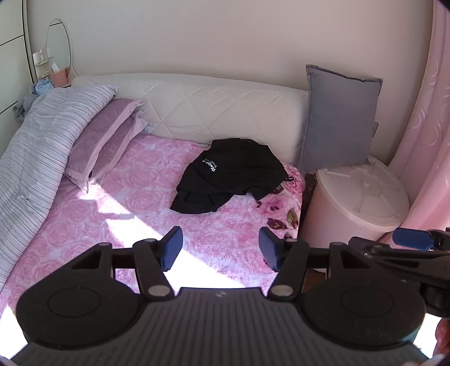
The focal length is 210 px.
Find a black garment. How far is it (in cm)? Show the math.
Position in the image: (231, 176)
Edges: (177, 185), (278, 159)
Span in the image = √((278 − 177)² + (185 − 159)²) = 104 px
Real span ≈ 37.9 cm
Distance from the camera = focal length × real span ÷ span in the image = 210 × 37.9 ÷ 104 = 76.5 cm
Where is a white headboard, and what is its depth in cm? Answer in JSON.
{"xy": [214, 110], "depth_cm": 82.2}
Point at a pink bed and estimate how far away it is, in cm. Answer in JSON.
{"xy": [146, 203], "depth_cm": 68.9}
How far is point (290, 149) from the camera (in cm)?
80.7
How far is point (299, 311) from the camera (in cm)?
5.1
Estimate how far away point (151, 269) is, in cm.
7.4
